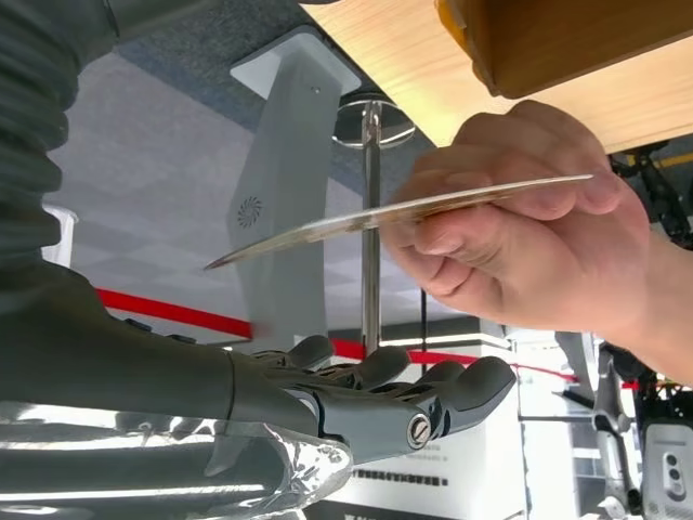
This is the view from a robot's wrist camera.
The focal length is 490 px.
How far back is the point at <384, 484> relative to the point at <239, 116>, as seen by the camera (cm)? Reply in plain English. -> Just about 297 cm.
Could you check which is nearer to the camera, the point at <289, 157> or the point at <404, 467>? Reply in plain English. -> The point at <289, 157> is in front.
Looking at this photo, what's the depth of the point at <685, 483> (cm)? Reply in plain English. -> Roughly 134 cm from the viewpoint.
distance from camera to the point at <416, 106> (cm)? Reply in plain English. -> It's 44 cm away.
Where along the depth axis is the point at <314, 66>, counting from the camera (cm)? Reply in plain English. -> It's 144 cm away.
